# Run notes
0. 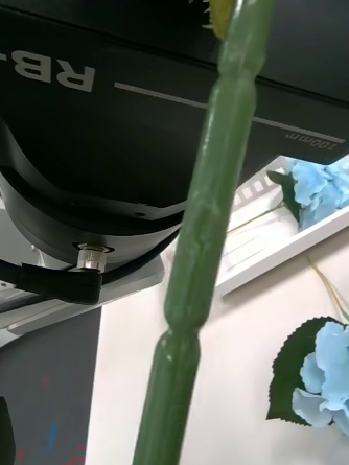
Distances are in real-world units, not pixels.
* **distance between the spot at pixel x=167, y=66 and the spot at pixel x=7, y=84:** 1.3 in.
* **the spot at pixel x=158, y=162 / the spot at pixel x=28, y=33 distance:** 1.7 in.
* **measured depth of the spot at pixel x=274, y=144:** 3.6 in.
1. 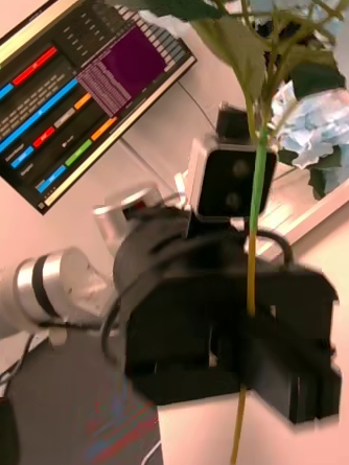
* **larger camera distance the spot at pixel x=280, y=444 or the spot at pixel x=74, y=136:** The spot at pixel x=74, y=136.
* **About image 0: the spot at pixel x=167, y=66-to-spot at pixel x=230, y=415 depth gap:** 14.6 in.
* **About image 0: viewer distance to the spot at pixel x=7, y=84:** 3.1 in.
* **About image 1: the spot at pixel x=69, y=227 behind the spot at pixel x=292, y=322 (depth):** 91.2 in.
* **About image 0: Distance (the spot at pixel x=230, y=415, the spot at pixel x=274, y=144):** 16.0 in.
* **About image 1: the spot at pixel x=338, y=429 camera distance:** 15.5 in.
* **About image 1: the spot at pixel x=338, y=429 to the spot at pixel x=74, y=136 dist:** 66.6 in.
